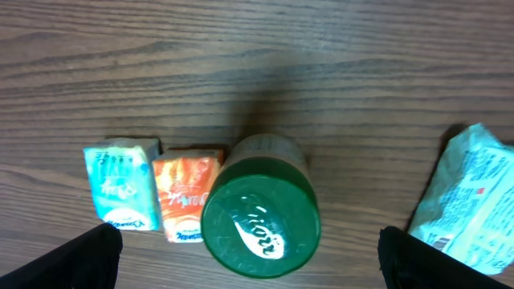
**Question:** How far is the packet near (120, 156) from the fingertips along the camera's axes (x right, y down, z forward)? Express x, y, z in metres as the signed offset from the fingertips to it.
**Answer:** (-0.100, -0.025, 0.099)

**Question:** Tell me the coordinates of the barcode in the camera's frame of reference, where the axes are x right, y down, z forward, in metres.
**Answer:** (0.146, 0.076, 0.201)

